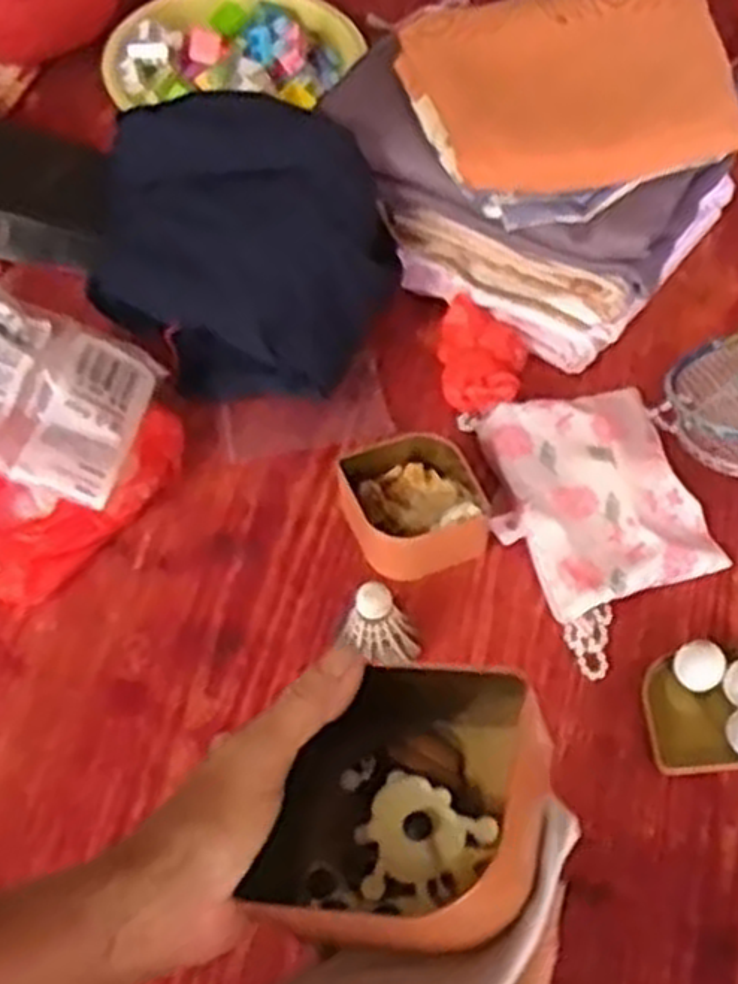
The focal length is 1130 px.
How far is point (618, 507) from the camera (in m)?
0.933
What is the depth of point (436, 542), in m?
0.906
